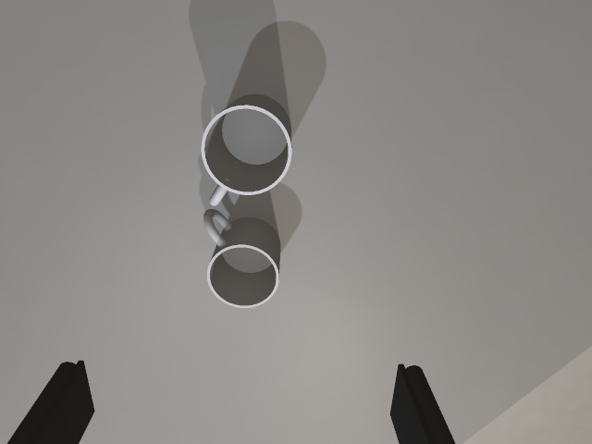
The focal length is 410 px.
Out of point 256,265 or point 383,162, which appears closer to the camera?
point 383,162

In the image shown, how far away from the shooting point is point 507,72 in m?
0.444

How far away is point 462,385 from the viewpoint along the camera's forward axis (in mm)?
604

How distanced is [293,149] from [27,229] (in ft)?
1.152

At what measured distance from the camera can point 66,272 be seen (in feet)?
1.731

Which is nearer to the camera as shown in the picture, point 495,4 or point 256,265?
point 495,4

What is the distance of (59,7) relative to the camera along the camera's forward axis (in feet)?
1.350

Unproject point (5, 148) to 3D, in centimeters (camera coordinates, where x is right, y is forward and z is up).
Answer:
(-34.1, 46.5, 8.6)

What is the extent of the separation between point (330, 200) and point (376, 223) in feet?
0.212

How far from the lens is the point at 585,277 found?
539 millimetres

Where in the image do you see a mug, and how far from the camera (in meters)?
(247,146), 0.465 meters

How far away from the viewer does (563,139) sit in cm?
47.2

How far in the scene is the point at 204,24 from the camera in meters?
0.420

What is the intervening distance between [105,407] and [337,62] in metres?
0.590

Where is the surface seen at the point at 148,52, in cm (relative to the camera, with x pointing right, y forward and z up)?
(-15.7, 42.9, 18.0)

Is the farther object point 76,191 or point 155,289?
point 155,289

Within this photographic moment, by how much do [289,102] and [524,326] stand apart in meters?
0.428

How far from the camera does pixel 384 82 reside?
446 mm
